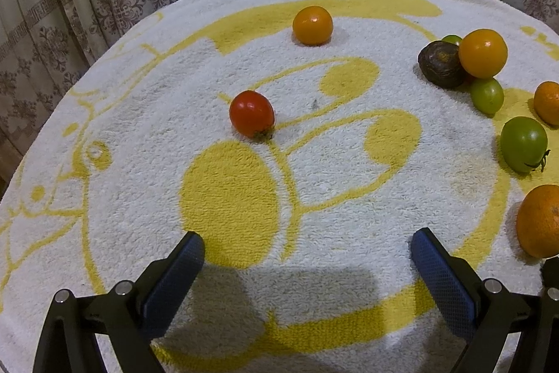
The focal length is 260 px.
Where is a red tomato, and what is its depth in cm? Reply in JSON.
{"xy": [252, 113], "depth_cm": 13.5}
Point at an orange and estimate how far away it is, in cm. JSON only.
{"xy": [483, 49], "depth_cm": 13.0}
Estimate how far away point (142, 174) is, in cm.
13.7
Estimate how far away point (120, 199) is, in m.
0.127
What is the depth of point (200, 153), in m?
0.145
